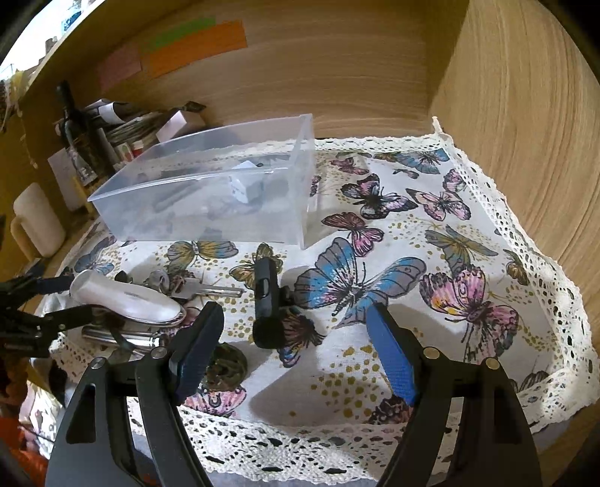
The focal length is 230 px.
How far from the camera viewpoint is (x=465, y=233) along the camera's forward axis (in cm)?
18.0

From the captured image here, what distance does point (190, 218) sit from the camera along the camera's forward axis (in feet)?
0.639

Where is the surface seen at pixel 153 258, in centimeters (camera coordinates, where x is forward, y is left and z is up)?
(20.9, 14.7, -1.0)

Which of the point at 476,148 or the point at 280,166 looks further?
the point at 476,148

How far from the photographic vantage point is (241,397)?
0.111 m

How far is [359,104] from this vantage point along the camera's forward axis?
0.345m

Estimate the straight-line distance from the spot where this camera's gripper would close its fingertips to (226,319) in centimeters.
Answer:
5.6

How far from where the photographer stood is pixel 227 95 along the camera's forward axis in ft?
1.162

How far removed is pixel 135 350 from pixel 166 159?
31.8cm

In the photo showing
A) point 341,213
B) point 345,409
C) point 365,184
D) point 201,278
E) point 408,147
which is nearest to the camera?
point 345,409

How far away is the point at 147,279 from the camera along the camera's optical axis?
0.190 metres

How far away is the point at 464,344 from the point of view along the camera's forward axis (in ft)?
0.354

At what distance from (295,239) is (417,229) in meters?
0.105

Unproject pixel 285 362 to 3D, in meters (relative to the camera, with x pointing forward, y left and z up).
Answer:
(0.125, 0.005, -0.068)

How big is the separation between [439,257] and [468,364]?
0.096 m

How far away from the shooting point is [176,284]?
0.592ft

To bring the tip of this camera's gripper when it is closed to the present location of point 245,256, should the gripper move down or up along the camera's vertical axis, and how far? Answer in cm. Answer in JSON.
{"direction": "up", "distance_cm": 3.0}

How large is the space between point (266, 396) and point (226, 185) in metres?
0.144

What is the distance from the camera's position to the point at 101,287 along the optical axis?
0.146 m

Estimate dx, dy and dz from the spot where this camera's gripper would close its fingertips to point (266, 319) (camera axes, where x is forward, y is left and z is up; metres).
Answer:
(0.001, 0.017, -0.005)

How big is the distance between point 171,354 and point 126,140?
0.429 metres

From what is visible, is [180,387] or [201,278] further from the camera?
[201,278]

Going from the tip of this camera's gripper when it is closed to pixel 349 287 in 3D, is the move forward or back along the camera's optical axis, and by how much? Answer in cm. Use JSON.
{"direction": "forward", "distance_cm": 3.1}

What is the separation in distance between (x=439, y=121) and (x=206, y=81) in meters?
0.423

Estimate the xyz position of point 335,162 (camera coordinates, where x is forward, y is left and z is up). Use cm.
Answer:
(29.9, -5.6, 11.8)

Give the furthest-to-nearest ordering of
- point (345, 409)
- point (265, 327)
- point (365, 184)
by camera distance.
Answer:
point (365, 184) > point (265, 327) > point (345, 409)

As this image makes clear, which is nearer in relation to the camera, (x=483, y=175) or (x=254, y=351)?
(x=254, y=351)
